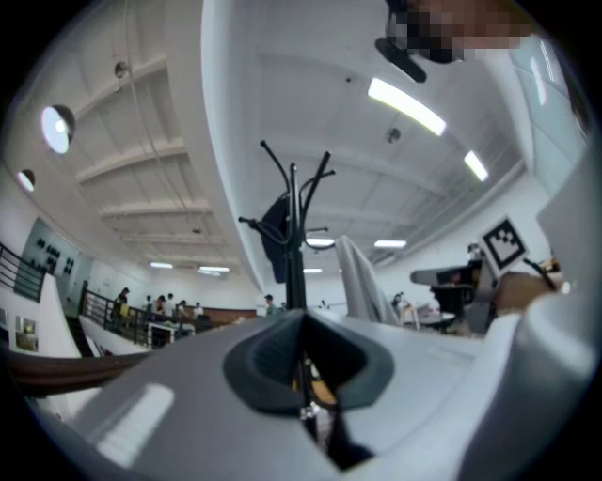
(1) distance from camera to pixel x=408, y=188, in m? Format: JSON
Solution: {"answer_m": 3.166}
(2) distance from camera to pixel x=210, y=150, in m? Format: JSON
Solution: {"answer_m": 0.770}
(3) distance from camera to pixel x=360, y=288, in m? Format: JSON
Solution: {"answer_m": 0.285}
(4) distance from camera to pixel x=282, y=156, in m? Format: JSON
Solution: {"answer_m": 2.396}
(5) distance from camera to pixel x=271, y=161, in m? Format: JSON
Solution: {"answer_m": 2.456}
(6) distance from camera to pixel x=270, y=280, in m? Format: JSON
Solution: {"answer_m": 5.840}
